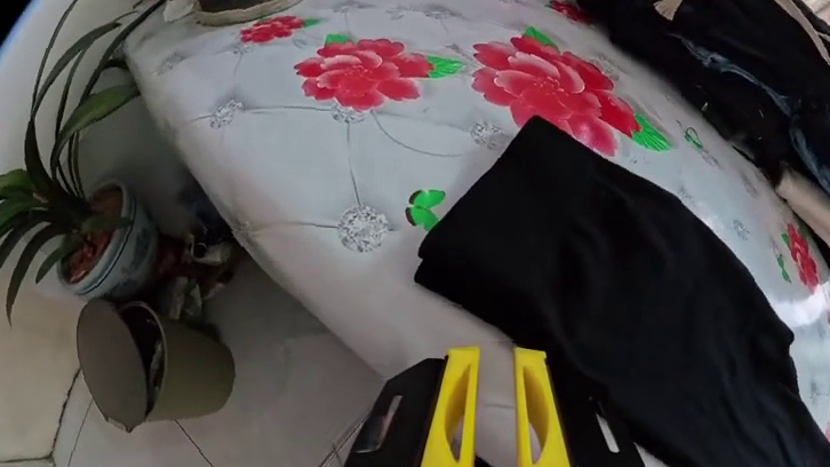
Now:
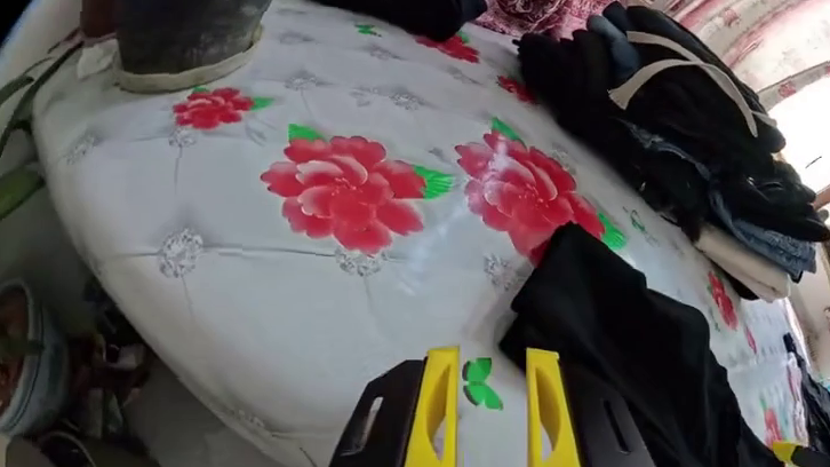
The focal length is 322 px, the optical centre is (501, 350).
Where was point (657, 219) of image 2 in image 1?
[726, 146]
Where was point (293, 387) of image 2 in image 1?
[269, 193]
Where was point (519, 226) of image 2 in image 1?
[525, 104]
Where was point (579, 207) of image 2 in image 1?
[610, 104]
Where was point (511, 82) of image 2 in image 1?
[564, 5]
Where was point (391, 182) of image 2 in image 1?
[401, 67]
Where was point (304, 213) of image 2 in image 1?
[318, 86]
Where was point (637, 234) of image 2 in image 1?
[689, 148]
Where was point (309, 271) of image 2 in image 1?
[307, 120]
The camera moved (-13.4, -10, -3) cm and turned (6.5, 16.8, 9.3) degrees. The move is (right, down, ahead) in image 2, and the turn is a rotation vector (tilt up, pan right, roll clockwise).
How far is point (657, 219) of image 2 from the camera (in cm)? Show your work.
Match in image 1: (726, 146)
Lens distortion: too large to triangulate
Depth ≈ 65.2 cm
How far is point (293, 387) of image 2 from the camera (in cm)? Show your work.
Match in image 1: (269, 193)
Lens distortion: too large to triangulate
Depth ≈ 18.9 cm
